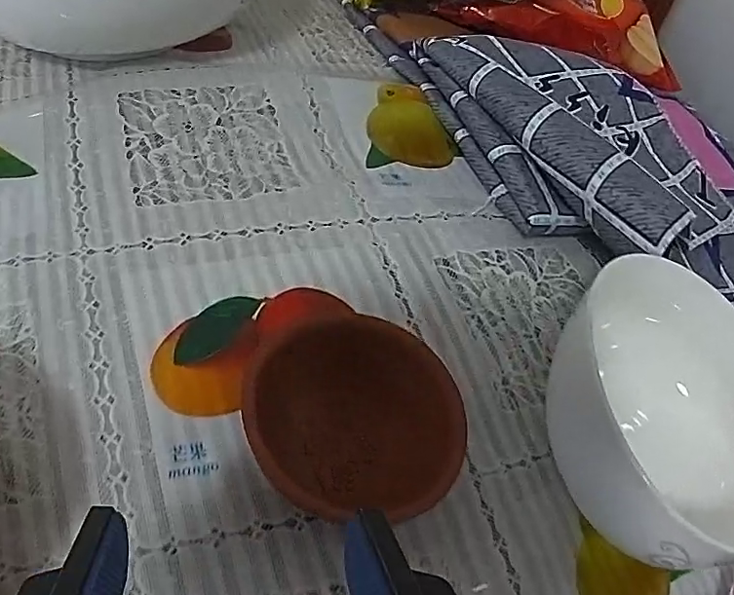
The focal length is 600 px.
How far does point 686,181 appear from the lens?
13.90 inches

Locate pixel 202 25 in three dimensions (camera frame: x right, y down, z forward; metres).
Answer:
(-0.080, -0.148, 0.290)

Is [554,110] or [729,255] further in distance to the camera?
[729,255]

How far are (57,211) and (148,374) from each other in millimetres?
89

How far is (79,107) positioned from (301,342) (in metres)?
0.172

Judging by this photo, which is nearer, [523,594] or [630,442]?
[523,594]

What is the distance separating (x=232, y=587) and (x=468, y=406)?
0.370 ft

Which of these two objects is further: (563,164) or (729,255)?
(729,255)

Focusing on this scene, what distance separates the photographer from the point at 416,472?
18.2 cm

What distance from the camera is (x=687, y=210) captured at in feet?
0.805

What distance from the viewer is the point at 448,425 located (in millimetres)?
188

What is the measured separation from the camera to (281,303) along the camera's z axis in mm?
231

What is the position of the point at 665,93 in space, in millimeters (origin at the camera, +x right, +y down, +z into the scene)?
(242, -163, 415)

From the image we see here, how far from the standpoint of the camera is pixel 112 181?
0.801 feet

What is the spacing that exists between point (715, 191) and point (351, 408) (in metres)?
0.310

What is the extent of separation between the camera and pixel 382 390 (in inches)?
8.06

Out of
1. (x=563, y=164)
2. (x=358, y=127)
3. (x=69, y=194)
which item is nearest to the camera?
(x=69, y=194)

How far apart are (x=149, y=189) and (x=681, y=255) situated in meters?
0.283

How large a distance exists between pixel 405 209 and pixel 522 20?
9.48 inches

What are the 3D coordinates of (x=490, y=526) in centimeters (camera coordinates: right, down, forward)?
(4.7, 7.9, 20.1)

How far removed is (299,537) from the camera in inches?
7.02

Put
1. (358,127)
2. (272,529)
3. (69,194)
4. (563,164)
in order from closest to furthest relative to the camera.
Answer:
(272,529) → (69,194) → (563,164) → (358,127)

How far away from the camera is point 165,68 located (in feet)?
1.010
